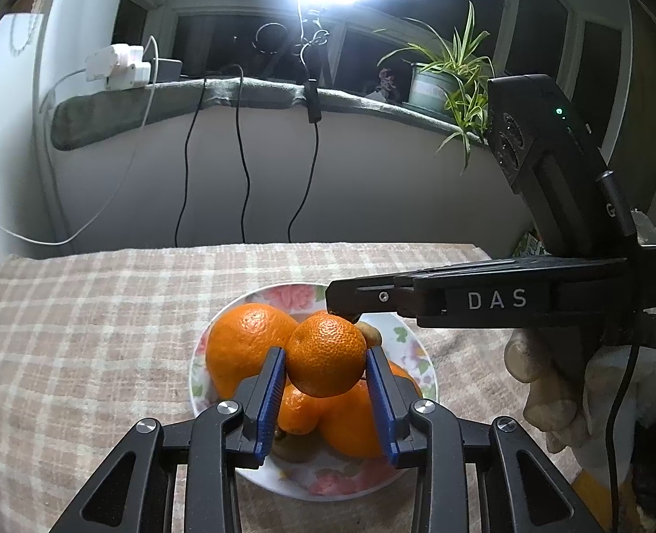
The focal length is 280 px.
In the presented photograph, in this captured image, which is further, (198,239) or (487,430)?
(198,239)

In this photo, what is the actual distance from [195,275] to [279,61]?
39.9 centimetres

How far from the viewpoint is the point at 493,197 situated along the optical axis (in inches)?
22.77

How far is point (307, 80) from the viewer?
1.135 feet

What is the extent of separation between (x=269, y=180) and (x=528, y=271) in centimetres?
41.2

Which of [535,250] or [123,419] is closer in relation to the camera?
[123,419]

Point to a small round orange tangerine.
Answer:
(326, 356)

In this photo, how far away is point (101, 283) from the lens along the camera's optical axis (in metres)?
0.23

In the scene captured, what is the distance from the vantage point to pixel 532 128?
0.246 feet

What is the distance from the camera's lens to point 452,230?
0.61 meters

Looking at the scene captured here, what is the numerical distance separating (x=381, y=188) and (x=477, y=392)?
379 mm

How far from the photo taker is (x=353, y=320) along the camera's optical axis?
0.16 meters

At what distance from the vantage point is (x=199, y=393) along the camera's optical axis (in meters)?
0.15

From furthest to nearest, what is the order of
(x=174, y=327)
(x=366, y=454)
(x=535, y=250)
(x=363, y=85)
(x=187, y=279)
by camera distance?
1. (x=363, y=85)
2. (x=535, y=250)
3. (x=187, y=279)
4. (x=174, y=327)
5. (x=366, y=454)

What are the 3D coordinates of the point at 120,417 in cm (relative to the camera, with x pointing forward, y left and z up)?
(13.8, 15.2, -10.7)

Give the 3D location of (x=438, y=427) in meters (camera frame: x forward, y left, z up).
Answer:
(0.064, -0.031, -0.044)

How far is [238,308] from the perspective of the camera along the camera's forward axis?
168mm

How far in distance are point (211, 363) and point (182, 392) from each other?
0.06 metres
